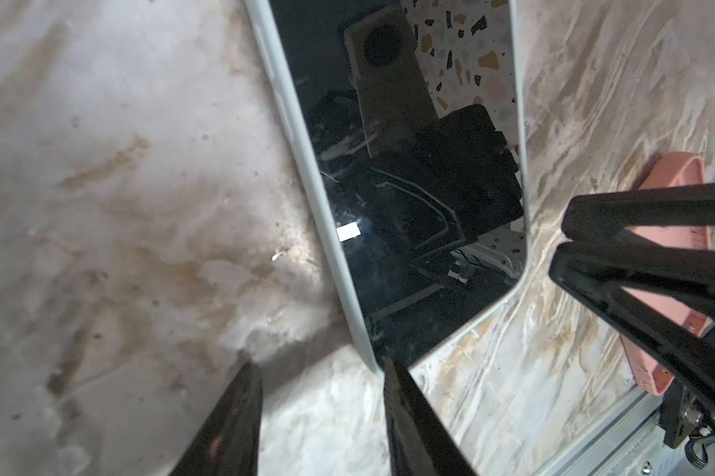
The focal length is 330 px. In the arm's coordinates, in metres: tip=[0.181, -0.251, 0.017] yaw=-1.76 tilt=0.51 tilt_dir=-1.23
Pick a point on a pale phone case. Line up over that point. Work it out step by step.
Pale phone case: pixel (266, 35)
Going straight down, the gripper lands at: (305, 363)
Gap right in the picture ≈ -0.010 m
Gap up in the picture ≈ 0.086 m
Picture right, in the arm's axes = (cos(yaw), sin(yaw)) = (cos(-1.76), sin(-1.76)) = (-0.188, -0.982)
Picture up, in the arm's axes = (-sin(yaw), cos(yaw)) = (0.982, -0.188)
Move = gap right · picture right + gap up · picture up = -0.010 · (-0.188, -0.982) + 0.086 · (0.982, -0.188) = (0.086, -0.006) m
Goal = tip + move = (0.181, -0.251) + (0.086, -0.006) = (0.267, -0.257) m
Length of the move = √(0.086² + (-0.006)²) = 0.086 m
Lined up before the move (within 0.02 m)? 0.086 ≥ 0.02, so no
